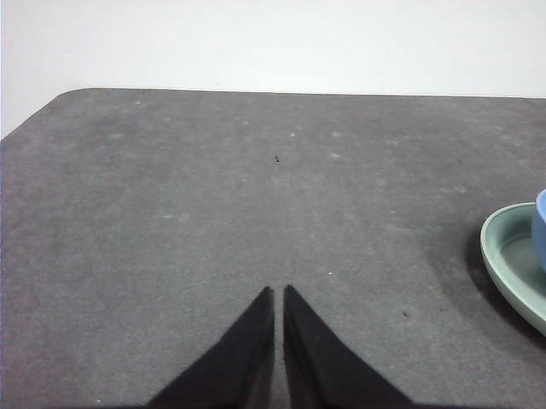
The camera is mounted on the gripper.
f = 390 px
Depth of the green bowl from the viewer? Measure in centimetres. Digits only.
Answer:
32.9
